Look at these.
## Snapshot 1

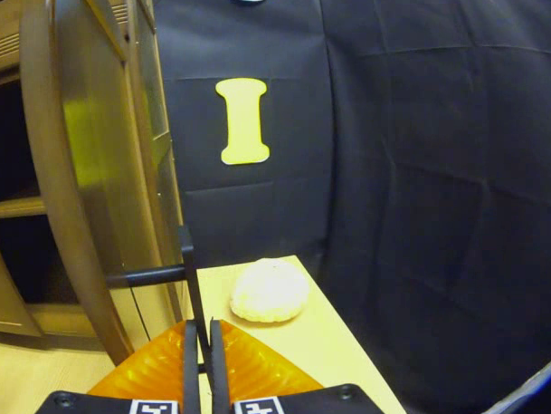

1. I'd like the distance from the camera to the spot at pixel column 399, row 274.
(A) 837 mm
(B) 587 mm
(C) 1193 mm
A
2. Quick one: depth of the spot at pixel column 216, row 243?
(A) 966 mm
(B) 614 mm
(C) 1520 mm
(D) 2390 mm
A
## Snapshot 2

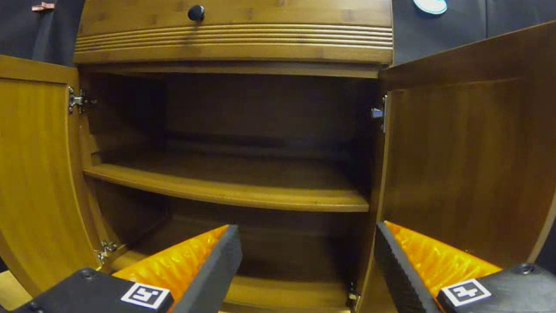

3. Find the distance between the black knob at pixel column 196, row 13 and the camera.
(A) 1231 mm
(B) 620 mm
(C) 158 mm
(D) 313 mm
D
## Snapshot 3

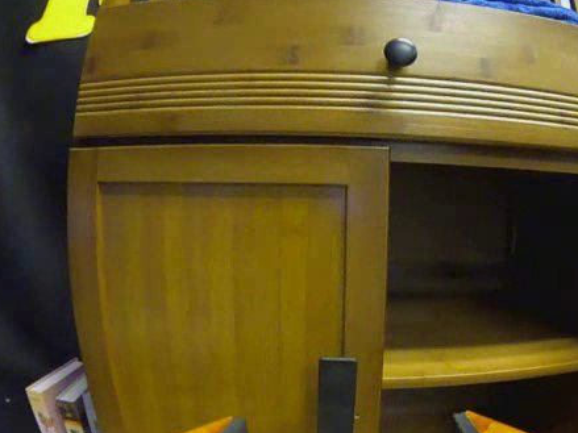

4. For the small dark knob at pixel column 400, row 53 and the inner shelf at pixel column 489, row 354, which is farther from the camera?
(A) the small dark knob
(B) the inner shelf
B
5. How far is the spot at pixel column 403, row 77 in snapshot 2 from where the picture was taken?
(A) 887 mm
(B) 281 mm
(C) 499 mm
B
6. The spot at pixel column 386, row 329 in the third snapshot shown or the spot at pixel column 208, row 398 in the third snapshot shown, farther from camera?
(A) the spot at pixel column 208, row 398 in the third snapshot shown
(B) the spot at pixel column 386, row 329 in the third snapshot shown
B
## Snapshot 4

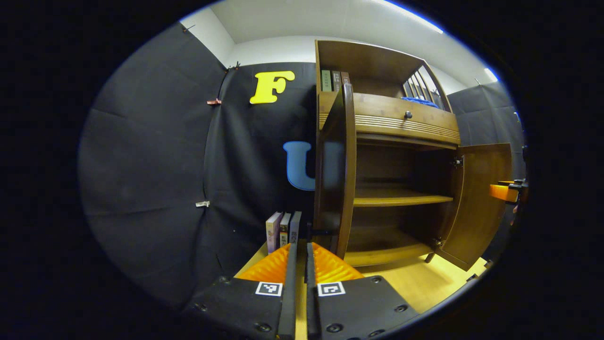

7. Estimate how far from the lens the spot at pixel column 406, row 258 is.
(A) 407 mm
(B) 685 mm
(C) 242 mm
A
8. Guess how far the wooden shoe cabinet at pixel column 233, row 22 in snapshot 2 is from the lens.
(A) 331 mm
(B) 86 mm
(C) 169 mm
A
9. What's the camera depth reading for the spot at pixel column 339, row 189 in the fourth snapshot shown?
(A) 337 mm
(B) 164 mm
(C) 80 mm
B
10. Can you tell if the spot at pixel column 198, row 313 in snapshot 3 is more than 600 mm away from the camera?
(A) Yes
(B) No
B
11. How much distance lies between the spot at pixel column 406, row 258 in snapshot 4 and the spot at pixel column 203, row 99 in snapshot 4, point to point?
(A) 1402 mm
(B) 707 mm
A
